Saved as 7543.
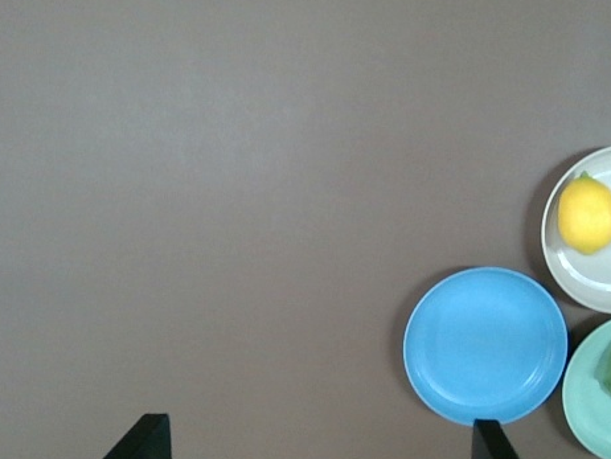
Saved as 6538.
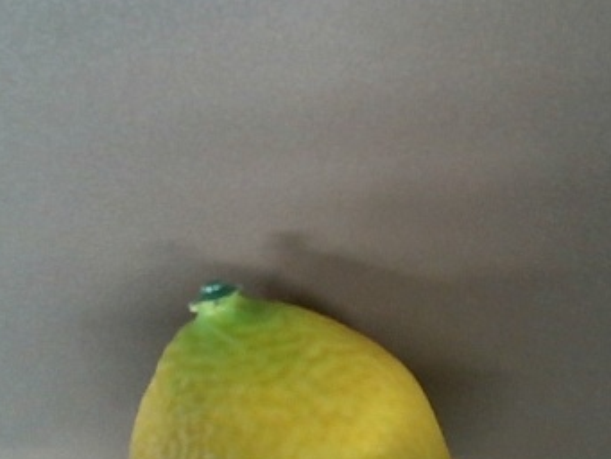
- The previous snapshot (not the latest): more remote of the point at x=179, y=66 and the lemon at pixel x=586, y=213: the point at x=179, y=66
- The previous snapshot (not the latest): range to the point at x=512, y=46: 58.3 cm
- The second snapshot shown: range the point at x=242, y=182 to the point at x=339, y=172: 1.9 cm
